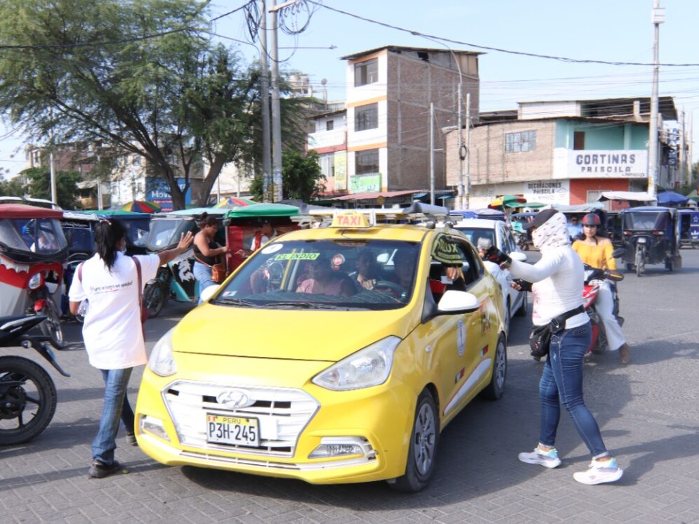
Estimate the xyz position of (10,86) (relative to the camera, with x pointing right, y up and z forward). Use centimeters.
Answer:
(-1038, 536, 2333)

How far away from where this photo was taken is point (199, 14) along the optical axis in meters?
25.2

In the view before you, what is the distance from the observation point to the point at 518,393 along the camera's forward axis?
7549 mm

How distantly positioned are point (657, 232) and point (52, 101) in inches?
727

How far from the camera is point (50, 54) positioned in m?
23.2

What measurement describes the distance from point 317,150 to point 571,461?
1802 inches

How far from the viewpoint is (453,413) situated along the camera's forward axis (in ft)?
18.0

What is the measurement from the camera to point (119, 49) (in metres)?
24.5

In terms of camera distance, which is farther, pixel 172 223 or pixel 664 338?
pixel 172 223

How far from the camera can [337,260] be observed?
5.76m

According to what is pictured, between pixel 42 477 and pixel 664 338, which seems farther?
pixel 664 338

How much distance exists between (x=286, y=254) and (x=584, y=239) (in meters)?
4.93

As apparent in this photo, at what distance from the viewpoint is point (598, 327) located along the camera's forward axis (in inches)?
358

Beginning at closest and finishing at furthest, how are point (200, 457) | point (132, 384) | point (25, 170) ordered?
point (200, 457)
point (132, 384)
point (25, 170)

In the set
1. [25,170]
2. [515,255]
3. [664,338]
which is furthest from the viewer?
[25,170]

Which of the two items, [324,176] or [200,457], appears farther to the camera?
[324,176]

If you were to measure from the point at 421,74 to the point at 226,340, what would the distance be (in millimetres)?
45193

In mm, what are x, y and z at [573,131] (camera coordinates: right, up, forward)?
(12258, 7161, 42948)

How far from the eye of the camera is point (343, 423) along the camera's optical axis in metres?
4.25

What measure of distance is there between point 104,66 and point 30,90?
96.3 inches

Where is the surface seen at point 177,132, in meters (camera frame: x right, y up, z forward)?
(-5.94, 4.47, 26.48)

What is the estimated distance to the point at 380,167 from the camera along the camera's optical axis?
46996 mm

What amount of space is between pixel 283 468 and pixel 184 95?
22.1 meters
